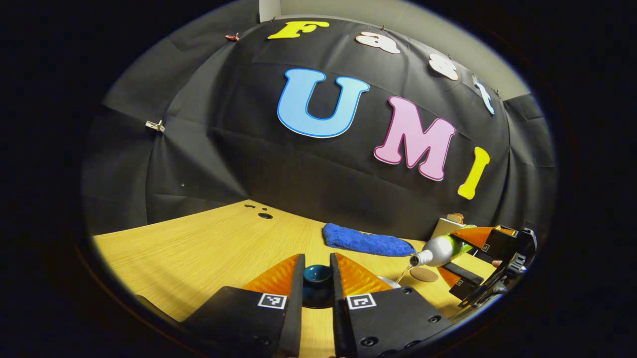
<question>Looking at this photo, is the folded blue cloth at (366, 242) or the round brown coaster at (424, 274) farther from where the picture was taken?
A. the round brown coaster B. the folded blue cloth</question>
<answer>B</answer>
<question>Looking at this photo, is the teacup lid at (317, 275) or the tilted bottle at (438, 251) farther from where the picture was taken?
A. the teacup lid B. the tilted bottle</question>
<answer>B</answer>
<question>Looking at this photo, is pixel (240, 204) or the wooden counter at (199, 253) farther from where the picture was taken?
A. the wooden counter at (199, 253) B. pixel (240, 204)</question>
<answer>B</answer>
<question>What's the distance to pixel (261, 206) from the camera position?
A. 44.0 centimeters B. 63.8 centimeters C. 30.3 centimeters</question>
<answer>B</answer>
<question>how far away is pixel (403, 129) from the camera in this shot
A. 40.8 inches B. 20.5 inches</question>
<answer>B</answer>
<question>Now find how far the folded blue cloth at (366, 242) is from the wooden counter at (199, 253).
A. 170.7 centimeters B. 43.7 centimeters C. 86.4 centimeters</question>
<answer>B</answer>
